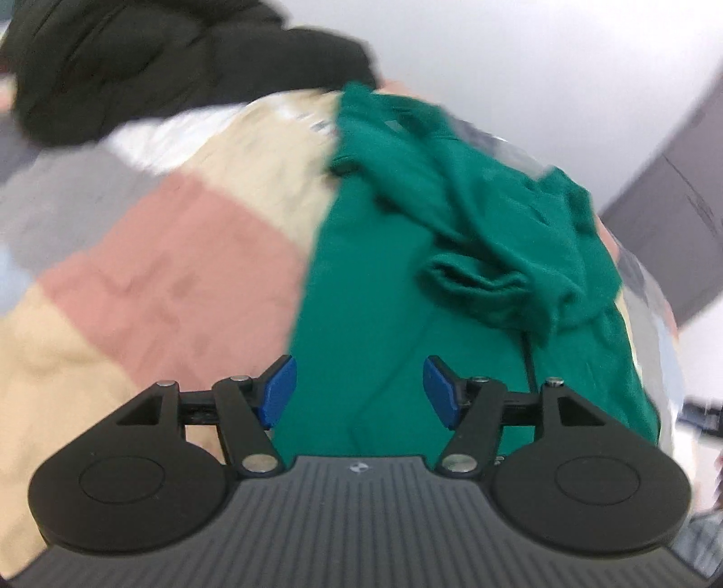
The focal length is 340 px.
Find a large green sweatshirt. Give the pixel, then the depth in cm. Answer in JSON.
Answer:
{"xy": [384, 290], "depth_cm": 29.8}

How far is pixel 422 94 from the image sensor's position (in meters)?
1.405

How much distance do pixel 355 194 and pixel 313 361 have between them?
0.185 m

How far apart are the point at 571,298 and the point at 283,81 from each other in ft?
1.641

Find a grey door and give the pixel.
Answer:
(669, 226)

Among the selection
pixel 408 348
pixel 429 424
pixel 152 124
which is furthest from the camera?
pixel 152 124

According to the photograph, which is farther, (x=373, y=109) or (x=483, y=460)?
(x=373, y=109)

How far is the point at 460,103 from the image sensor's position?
138.2 cm

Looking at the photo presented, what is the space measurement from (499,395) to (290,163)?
1.133ft

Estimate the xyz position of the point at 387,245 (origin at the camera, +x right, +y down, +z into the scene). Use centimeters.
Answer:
(2.3, -4.0, 32.8)

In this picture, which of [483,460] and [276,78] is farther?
[276,78]

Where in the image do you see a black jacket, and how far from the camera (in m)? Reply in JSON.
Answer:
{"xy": [158, 68], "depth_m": 0.301}

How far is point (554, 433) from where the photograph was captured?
0.064m

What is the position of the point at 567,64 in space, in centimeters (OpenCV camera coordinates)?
(92.9, -101.0, 106.5)

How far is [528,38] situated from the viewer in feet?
3.432

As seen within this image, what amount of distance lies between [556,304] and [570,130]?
60.14 inches

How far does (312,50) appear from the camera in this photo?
45.8 centimetres

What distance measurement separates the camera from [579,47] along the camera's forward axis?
3.215 ft

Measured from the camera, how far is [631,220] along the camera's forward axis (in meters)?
1.321

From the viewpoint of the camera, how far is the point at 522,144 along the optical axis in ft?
4.700
